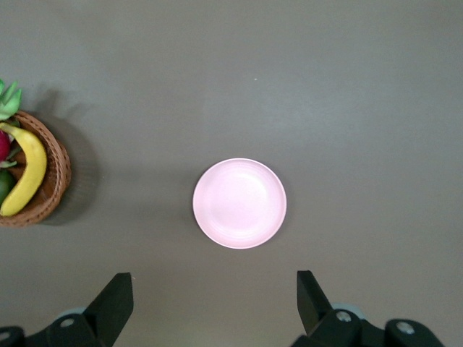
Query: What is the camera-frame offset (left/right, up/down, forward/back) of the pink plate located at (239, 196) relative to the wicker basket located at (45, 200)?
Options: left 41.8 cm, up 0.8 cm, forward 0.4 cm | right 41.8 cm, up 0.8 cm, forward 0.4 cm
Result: right 41.8 cm, up 0.8 cm, forward 0.4 cm
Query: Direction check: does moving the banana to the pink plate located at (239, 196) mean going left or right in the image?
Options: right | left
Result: right
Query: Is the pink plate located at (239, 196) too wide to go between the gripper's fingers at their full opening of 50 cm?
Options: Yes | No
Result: No
